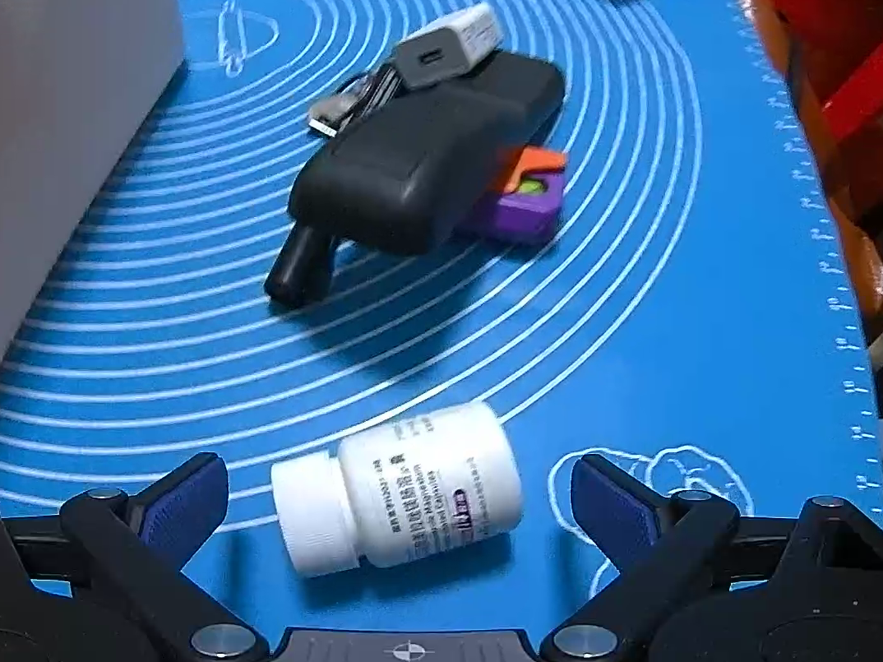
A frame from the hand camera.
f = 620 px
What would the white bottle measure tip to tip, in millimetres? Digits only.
60
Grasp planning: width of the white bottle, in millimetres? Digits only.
36
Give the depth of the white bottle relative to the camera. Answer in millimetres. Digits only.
146
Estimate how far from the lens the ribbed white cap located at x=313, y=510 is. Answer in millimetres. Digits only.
145
